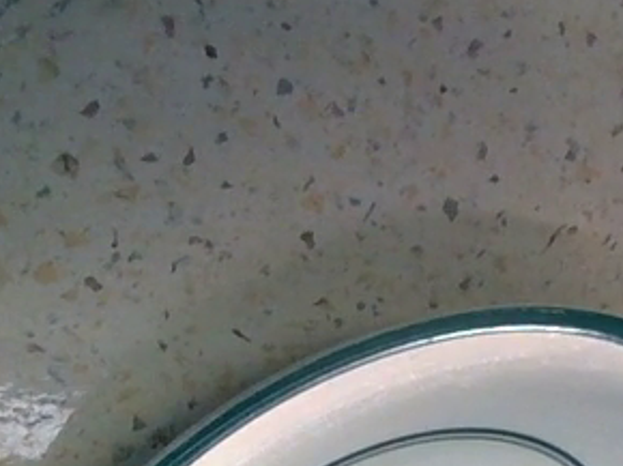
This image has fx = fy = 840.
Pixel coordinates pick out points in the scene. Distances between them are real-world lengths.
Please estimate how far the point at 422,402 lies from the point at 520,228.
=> 3.9 centimeters.
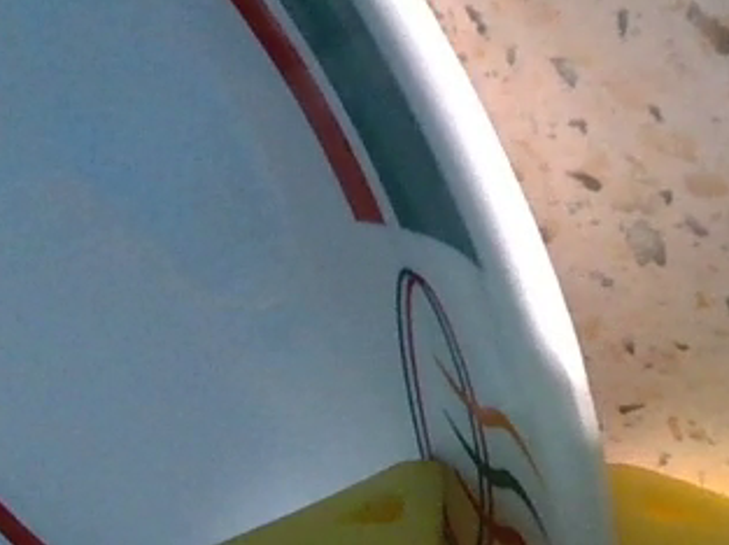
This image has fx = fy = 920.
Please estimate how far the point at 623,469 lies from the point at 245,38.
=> 5.3 centimeters.
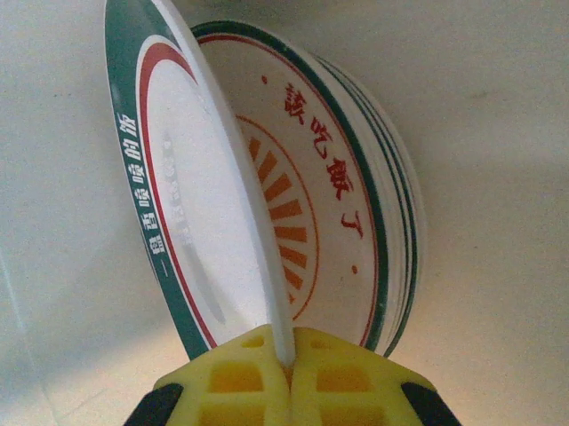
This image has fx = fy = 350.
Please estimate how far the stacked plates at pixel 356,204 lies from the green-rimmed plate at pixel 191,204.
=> 9.5 centimeters.
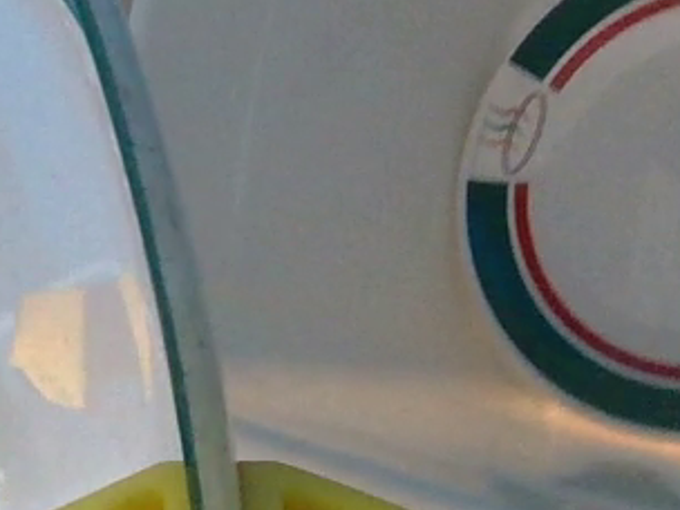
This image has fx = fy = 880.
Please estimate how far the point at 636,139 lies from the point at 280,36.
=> 13.7 centimeters.
